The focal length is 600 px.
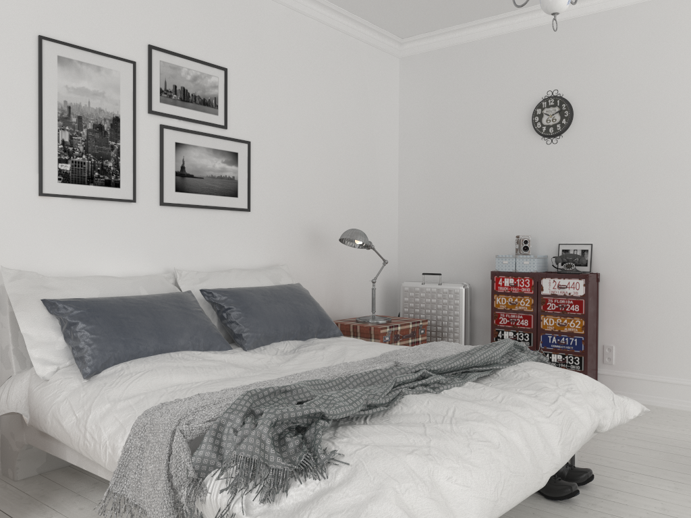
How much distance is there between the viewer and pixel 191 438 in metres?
1.86

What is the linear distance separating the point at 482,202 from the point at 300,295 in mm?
2083

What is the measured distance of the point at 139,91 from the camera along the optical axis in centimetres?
348

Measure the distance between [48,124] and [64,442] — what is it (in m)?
1.64

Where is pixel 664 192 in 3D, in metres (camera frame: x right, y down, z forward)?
(2.25, -0.47, 4.23)

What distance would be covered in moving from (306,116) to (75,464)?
9.86 ft

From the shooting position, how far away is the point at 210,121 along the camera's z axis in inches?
153

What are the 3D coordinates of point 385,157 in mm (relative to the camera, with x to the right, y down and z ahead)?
(366, -925, 5453)

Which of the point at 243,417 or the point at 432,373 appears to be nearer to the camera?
the point at 243,417

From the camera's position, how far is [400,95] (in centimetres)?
560

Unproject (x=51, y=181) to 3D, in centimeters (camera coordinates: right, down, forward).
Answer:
(-151, -40, 308)

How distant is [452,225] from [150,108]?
110 inches

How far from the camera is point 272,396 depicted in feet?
6.66

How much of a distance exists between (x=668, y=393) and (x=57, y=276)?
4.03 metres

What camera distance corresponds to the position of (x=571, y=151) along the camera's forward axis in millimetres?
4626

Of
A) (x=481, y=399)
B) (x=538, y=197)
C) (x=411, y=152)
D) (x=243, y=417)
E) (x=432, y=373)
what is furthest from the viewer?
(x=411, y=152)

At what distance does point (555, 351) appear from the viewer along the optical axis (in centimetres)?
444

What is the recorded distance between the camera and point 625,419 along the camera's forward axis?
279 cm

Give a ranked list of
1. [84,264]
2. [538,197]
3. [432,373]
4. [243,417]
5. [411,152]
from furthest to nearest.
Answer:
[411,152], [538,197], [84,264], [432,373], [243,417]

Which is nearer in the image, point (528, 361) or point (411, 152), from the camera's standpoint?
point (528, 361)

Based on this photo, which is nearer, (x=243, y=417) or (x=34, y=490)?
(x=243, y=417)

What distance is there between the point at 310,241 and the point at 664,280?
2.58 m

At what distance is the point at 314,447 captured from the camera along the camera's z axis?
5.70 feet
